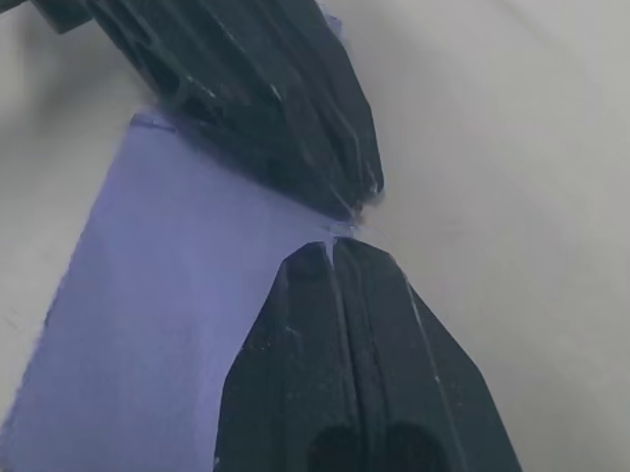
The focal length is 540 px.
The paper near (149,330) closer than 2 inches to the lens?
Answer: no
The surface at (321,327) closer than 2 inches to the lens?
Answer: no
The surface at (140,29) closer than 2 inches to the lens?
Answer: no
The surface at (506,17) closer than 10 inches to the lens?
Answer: yes
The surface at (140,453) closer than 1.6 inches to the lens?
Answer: no
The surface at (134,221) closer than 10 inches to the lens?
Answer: yes
